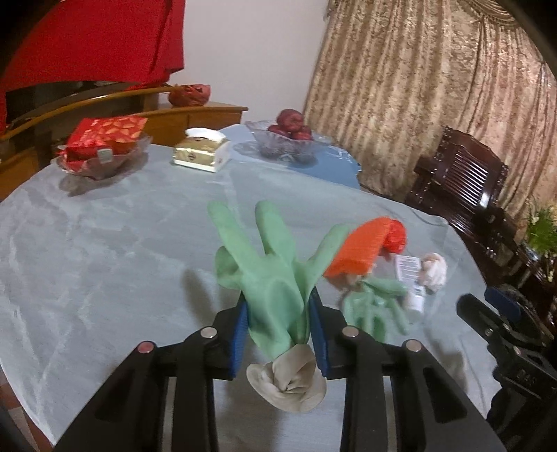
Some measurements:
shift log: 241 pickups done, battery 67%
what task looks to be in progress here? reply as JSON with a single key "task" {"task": "picking up or moving items on a table"}
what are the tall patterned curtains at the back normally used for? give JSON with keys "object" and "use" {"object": "curtains", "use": "covering a window to block light and give privacy"}
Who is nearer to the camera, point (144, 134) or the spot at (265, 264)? the spot at (265, 264)
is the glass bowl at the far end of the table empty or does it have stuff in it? has round red items in it
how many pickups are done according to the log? The log says 241 pickups are done.
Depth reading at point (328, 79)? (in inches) ~72.5 in
